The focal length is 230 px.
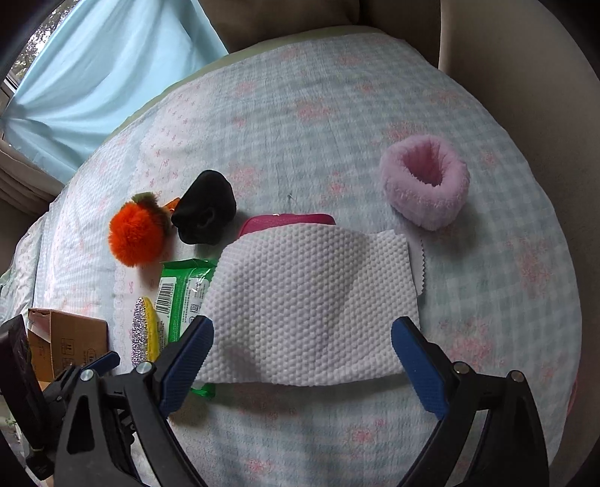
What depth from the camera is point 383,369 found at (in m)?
0.115

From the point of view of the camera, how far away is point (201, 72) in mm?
352

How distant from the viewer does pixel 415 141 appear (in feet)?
0.409

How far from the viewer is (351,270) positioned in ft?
0.443

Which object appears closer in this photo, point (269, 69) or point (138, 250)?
point (138, 250)

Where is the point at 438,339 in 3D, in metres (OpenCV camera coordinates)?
(0.091, 0.055, 0.126)

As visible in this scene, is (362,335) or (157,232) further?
(157,232)

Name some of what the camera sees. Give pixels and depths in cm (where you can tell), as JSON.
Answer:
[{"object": "white textured cloth", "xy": [311, 303], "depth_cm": 12.6}, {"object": "wall", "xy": [525, 56]}, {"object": "pink fluffy scrunchie", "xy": [425, 191], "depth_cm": 11.5}, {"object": "light blue curtain", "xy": [112, 63]}]

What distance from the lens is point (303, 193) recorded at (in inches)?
7.30

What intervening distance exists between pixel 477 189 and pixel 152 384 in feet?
0.783

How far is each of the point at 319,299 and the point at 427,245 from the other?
3.43 inches

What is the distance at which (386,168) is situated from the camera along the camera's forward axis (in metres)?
0.128

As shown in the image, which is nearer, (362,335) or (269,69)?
(362,335)

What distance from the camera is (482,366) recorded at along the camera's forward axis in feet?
0.355

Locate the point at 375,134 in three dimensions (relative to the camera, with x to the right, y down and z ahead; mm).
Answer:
(69, -112, 183)

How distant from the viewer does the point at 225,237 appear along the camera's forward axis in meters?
0.196

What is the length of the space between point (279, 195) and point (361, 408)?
0.177 m

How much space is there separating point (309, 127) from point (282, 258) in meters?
0.151
